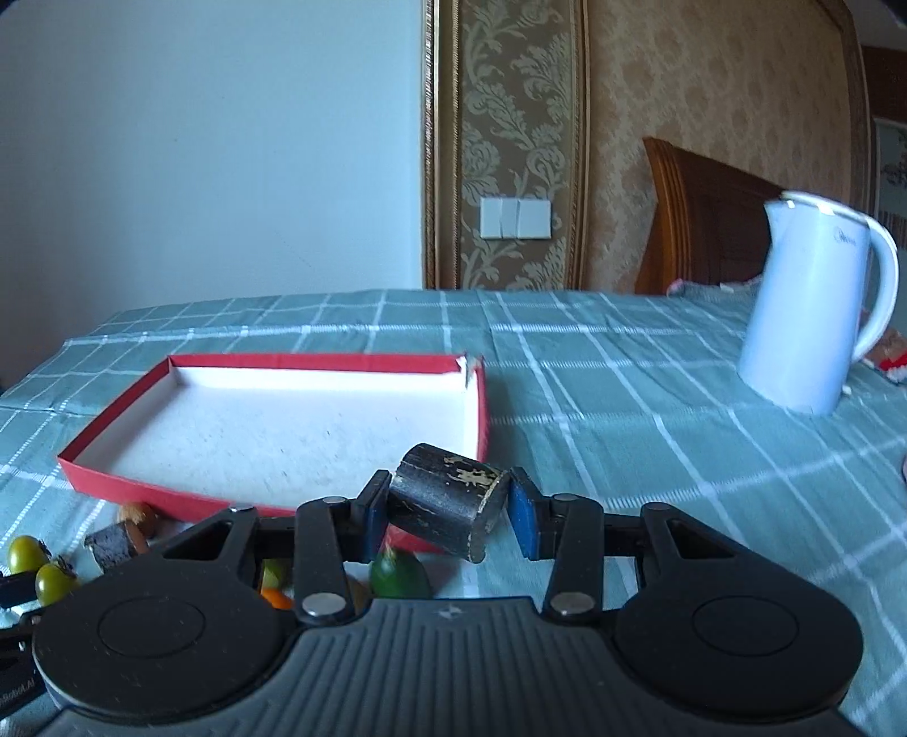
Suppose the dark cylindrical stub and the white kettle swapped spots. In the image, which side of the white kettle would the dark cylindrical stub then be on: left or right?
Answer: Right
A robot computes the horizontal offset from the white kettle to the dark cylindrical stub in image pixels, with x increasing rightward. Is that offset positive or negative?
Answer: Negative
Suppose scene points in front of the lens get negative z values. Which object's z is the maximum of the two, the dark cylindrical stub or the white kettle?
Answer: The dark cylindrical stub
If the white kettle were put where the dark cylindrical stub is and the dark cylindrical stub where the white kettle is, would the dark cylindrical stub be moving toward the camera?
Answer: No
